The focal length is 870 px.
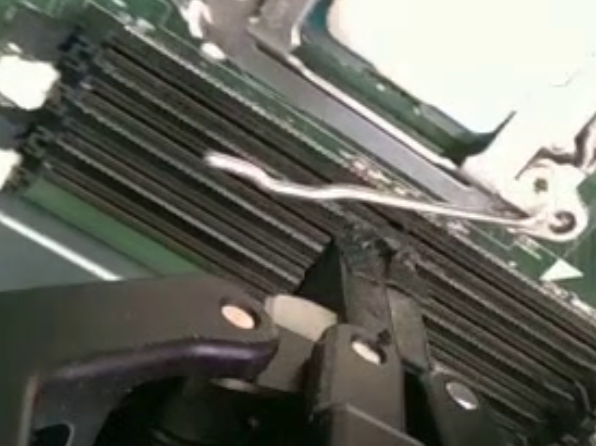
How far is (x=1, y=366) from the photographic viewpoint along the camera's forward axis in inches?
3.16

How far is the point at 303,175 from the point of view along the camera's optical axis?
18.2 centimetres

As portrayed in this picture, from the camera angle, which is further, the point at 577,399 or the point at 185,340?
the point at 577,399

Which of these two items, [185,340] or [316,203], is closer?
[185,340]

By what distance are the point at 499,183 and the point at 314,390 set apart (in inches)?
3.23

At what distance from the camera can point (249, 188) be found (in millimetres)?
183

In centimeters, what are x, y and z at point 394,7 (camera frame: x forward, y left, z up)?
(15.7, -1.7, 3.7)

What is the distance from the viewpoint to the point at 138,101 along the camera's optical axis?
174 mm

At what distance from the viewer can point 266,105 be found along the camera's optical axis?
178 mm

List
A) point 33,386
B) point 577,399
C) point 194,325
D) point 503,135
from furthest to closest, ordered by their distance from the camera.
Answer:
point 577,399
point 503,135
point 194,325
point 33,386

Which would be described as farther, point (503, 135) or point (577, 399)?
point (577, 399)

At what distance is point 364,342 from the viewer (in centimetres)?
12.2

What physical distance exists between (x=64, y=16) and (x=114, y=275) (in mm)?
55

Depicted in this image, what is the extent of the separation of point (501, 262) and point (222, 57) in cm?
7.4

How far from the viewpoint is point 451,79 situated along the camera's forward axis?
0.163 metres

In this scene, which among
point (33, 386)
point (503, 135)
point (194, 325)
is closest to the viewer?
point (33, 386)

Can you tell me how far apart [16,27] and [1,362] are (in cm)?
9.2

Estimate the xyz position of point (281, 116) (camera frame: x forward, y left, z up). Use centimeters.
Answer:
(17.8, 0.3, 2.1)

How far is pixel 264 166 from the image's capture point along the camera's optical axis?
18.2 cm

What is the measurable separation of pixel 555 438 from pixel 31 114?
137 millimetres

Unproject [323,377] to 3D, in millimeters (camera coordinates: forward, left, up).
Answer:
(108, -3, -20)

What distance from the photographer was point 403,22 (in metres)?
0.158
